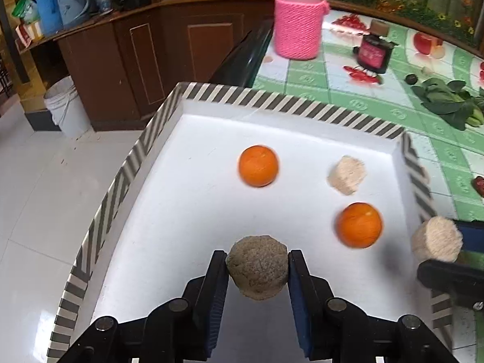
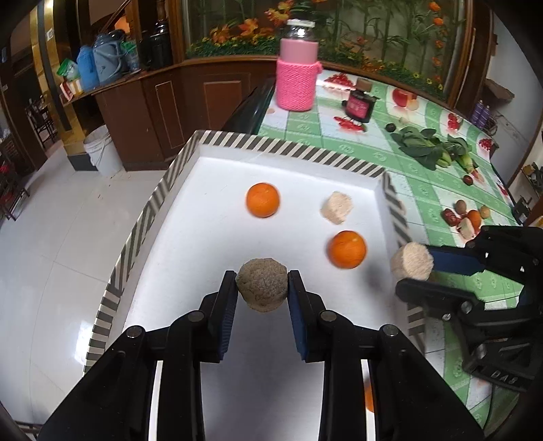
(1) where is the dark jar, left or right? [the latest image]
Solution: right
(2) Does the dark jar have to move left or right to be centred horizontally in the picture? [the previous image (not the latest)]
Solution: left
